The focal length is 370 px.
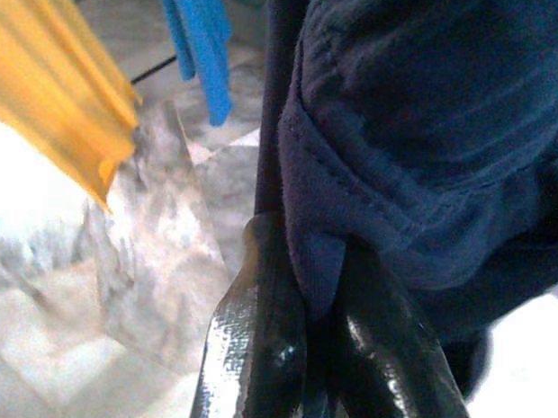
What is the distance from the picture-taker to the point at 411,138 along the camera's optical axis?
0.205 ft

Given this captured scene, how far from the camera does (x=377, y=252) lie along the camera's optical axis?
0.07 m

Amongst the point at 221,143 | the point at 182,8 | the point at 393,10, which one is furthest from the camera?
the point at 221,143

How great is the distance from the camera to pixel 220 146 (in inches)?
41.14

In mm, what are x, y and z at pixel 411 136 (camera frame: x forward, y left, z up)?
(62, -23, 12)

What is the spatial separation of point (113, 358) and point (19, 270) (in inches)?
14.35

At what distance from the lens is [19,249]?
0.94 metres

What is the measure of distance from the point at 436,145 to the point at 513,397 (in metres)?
0.81

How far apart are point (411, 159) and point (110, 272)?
94.3 cm

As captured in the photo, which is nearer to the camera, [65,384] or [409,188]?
[409,188]

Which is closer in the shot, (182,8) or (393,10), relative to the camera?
(393,10)

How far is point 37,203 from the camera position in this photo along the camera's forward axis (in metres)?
1.01

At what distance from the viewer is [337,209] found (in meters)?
0.06

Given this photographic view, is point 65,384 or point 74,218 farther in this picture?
point 74,218

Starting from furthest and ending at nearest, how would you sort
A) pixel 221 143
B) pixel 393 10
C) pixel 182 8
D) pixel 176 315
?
pixel 221 143, pixel 176 315, pixel 182 8, pixel 393 10

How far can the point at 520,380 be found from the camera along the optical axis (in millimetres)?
677

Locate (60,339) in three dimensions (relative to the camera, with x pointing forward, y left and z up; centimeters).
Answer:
(82.0, 49.1, -29.4)

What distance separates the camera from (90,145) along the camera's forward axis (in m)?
0.80

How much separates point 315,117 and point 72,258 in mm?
1010

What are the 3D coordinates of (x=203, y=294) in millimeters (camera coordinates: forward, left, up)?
(833, 172, -195)

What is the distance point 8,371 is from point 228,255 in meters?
0.53

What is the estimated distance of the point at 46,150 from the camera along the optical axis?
0.68m
